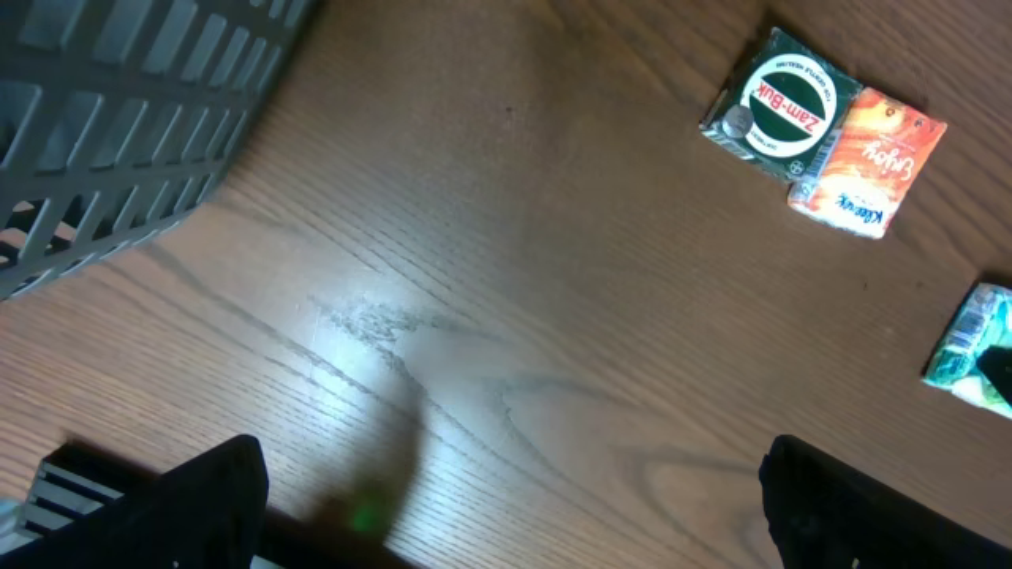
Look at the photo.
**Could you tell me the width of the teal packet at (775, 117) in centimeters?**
roughly 6.9cm

